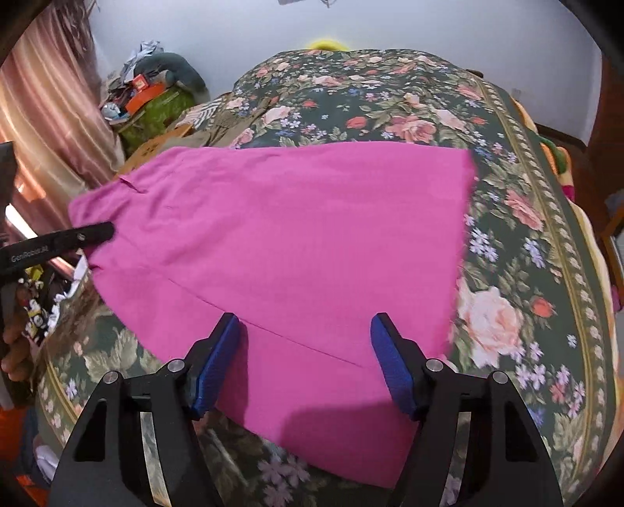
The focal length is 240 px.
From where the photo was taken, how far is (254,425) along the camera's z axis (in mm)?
87

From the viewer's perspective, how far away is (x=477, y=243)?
0.146 metres

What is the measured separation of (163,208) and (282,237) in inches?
4.84

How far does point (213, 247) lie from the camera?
158 millimetres

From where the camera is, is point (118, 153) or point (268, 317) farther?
point (118, 153)

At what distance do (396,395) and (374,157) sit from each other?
19.1 cm

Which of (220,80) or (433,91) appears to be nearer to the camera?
(433,91)

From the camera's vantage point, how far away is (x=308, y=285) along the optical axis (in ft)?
0.435

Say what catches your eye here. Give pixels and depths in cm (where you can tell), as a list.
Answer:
- pink pants (295, 241): 15.3 cm
- curtain (42, 117)
- floral bedspread (527, 241)

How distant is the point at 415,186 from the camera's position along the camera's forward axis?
0.173 m

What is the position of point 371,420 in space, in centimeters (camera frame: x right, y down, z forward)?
(2.8, 6.8, 8.2)

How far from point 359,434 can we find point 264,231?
0.134 m

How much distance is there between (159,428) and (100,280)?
16.7 centimetres

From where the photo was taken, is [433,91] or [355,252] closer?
[355,252]

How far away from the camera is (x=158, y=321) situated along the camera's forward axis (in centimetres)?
12.4

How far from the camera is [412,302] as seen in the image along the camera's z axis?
11.9 centimetres

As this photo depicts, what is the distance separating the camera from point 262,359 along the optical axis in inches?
4.20

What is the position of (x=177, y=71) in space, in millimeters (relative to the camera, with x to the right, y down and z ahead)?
(-848, -1253, 1060)
